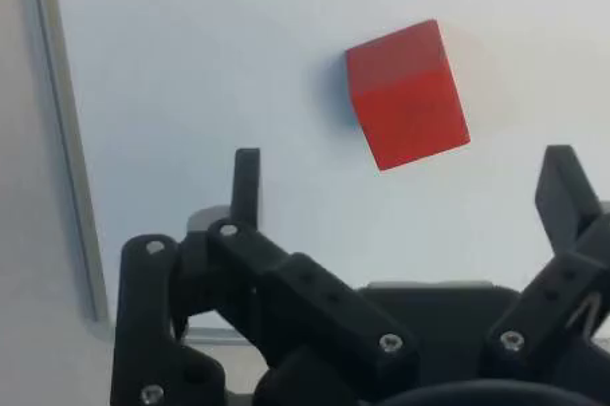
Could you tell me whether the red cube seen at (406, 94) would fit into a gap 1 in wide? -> No.
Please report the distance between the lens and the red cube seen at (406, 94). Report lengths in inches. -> About 15.4 in.
